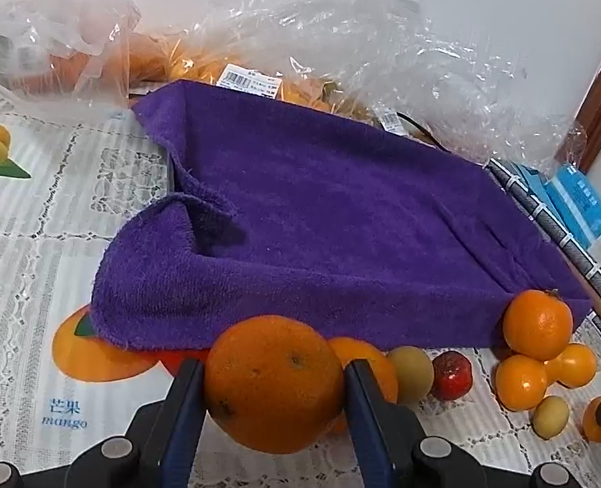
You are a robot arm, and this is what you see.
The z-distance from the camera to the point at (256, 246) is 8.7 inches.
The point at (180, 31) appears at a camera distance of 14.7 inches.
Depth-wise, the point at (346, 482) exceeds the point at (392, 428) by 2.2 inches.
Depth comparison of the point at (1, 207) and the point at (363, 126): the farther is the point at (363, 126).
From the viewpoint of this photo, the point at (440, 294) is 7.6 inches away.
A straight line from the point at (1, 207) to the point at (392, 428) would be 8.2 inches long.
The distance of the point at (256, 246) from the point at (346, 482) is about 5.1 inches.
